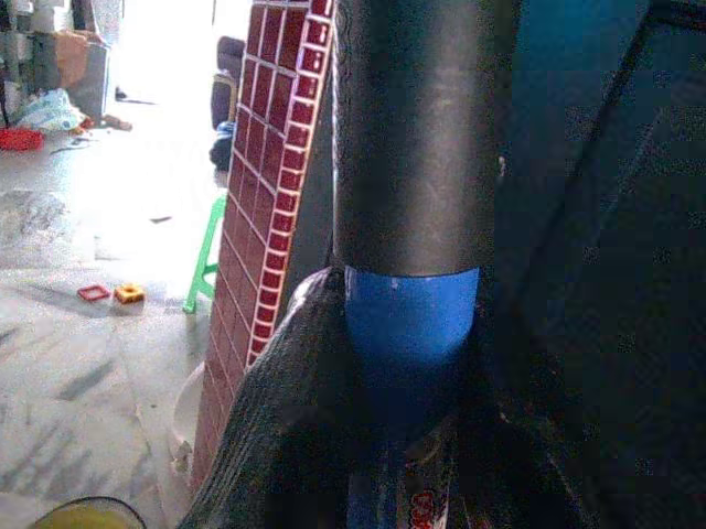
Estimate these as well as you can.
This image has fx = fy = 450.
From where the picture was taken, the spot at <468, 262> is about 6.3 cm away.
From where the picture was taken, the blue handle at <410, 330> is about 6.4 cm away.
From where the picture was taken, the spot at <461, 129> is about 5.9 cm away.
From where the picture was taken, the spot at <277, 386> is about 6.0 cm away.
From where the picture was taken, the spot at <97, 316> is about 127.7 cm away.
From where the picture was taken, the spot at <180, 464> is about 89.0 cm away.
